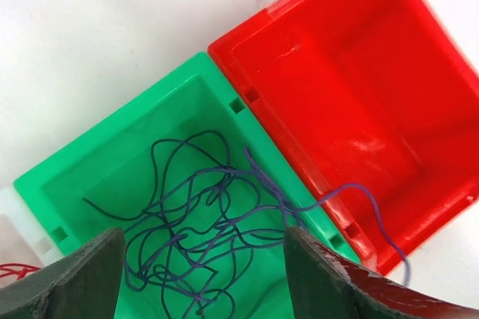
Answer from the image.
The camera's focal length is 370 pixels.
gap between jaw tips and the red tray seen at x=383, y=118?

19.4 centimetres

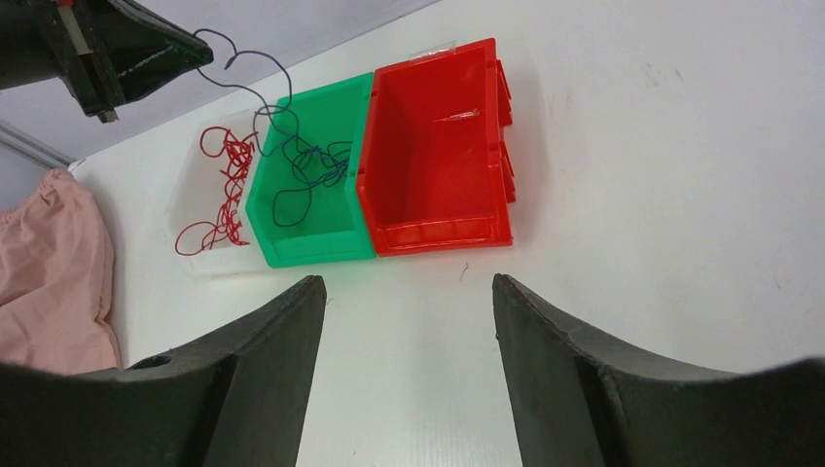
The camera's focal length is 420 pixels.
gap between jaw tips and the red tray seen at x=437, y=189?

27.3 centimetres

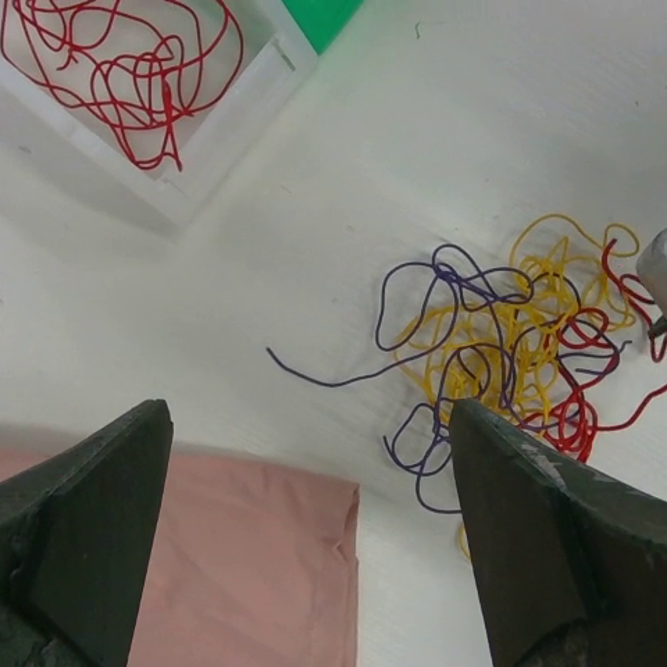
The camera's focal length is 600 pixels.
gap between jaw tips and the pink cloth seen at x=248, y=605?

24.8 centimetres

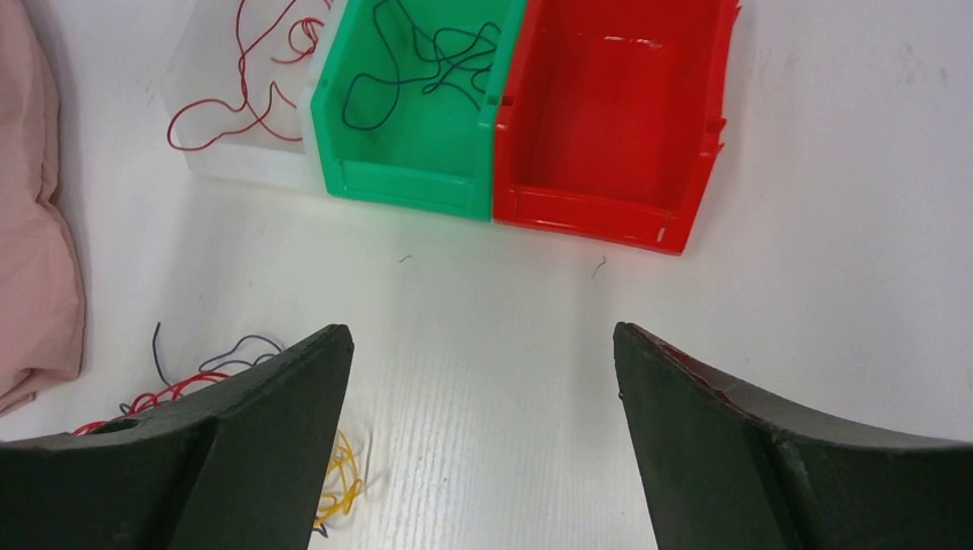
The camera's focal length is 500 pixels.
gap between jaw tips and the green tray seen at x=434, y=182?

19.1 centimetres

